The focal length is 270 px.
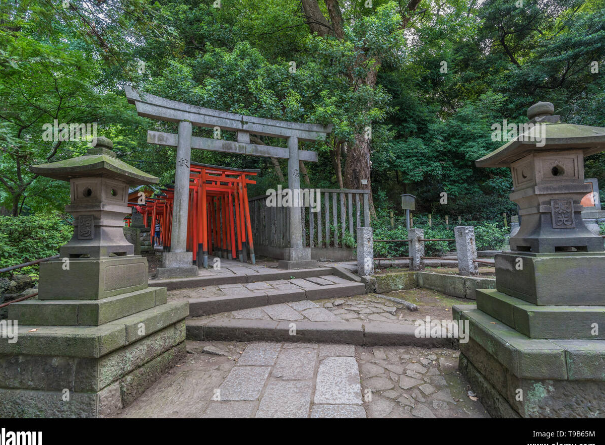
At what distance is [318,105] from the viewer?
7.89 metres

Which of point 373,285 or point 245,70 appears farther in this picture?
point 245,70

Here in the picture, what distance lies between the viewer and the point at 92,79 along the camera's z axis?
7967 mm

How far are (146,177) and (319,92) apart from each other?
21.8 ft

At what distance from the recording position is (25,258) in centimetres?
490

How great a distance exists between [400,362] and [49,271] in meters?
3.75

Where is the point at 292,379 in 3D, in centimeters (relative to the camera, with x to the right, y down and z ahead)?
(-11, 156, 268)

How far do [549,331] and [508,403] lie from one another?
0.61 metres

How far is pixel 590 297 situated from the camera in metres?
2.15

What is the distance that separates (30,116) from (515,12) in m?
22.6

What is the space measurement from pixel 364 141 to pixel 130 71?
7.24 meters

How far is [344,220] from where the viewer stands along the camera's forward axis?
8358 millimetres

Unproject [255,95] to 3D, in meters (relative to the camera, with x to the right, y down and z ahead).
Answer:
(-1.40, -3.75, 7.88)

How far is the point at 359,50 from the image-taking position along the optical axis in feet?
28.7

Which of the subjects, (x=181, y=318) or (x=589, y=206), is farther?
(x=589, y=206)

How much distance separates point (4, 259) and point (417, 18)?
1835cm

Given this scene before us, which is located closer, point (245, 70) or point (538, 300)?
point (538, 300)

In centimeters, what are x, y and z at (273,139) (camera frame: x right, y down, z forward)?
(-115, -320, 1034)

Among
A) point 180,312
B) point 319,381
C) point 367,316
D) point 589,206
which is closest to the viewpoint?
point 319,381

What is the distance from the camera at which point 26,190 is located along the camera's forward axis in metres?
7.49

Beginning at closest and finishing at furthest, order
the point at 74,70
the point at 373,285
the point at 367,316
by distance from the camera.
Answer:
1. the point at 367,316
2. the point at 373,285
3. the point at 74,70

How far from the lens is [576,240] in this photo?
231cm

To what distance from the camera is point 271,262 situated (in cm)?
817
